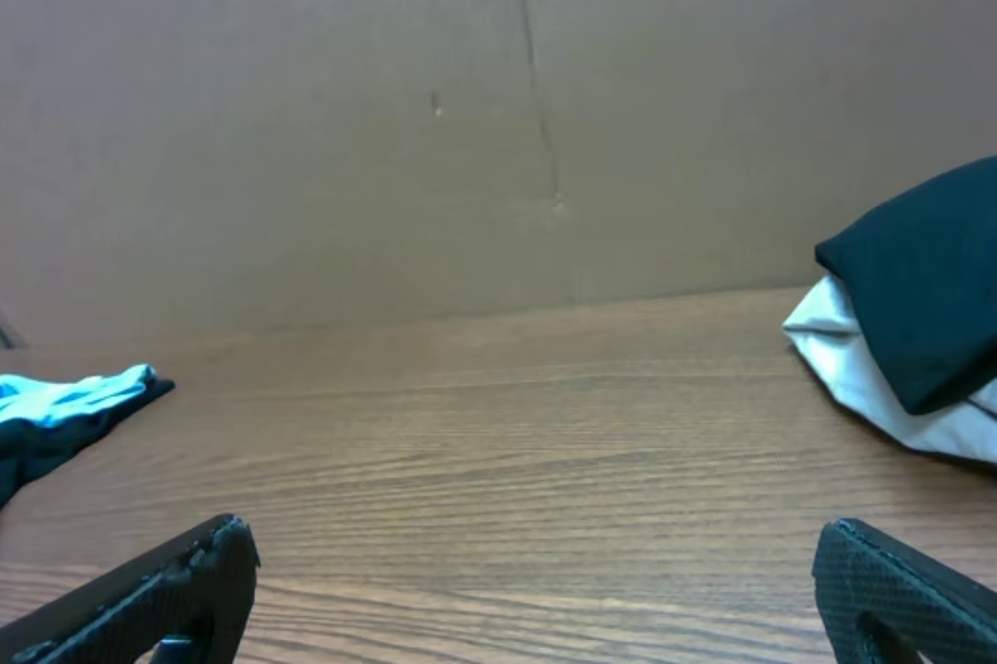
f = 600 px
fingertips to the black fabric at (x=984, y=259) along approach axis ... 8.4 in.
the black fabric at (x=984, y=259) lateral side ... Right.
